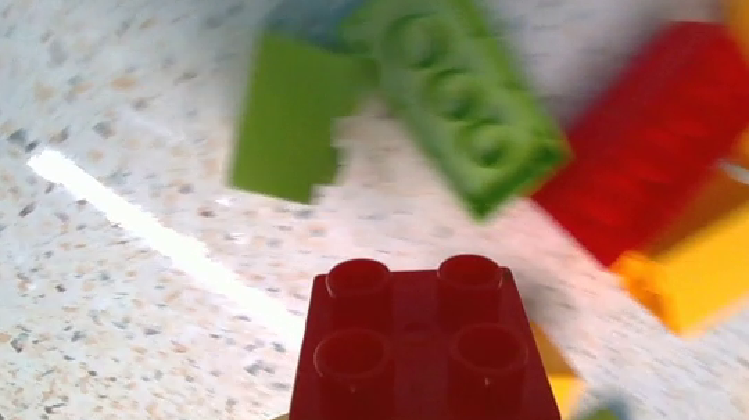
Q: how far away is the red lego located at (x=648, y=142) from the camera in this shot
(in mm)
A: 142 mm from the camera.
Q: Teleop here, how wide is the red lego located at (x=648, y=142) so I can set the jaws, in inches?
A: About 1.4 in, judging by the image.
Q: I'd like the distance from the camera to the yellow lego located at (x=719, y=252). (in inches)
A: About 6.0 in from the camera.
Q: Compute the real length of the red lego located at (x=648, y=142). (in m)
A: About 0.062 m, I think.
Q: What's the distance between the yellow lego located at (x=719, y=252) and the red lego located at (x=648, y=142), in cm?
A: They're about 3.9 cm apart.
